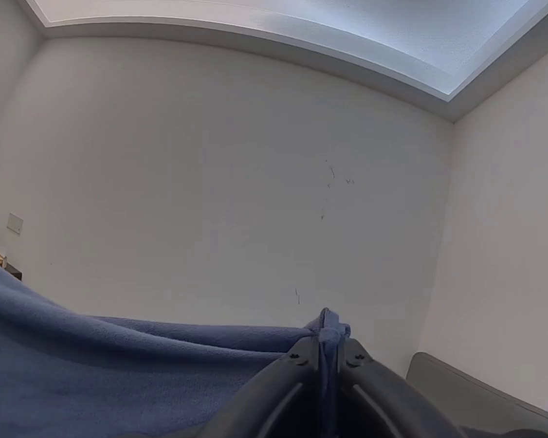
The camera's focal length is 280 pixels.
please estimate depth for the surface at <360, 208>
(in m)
Approx. 1.318 meters.
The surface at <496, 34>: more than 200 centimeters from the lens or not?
No.
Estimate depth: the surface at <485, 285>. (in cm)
Approx. 86.0 centimeters.
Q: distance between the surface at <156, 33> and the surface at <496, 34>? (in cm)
Approx. 193.4 centimeters.
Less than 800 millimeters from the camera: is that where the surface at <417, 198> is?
No.
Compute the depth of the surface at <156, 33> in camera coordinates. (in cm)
Approx. 142.3 centimeters.
